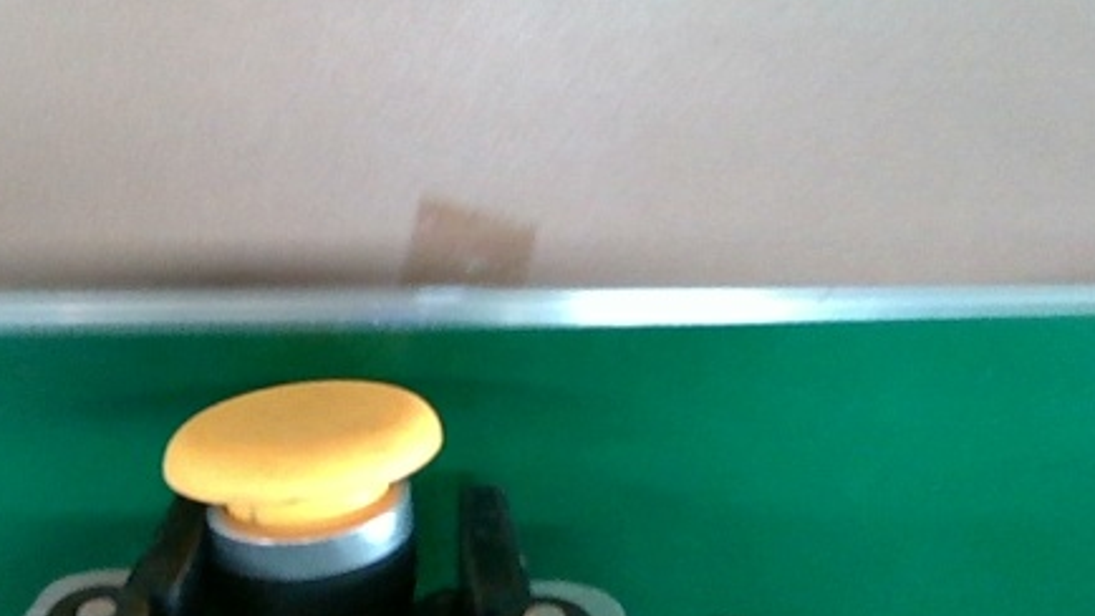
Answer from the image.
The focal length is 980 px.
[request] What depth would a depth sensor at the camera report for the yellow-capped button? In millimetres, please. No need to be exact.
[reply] approximately 136 mm
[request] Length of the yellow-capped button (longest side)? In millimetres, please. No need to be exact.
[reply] approximately 39 mm
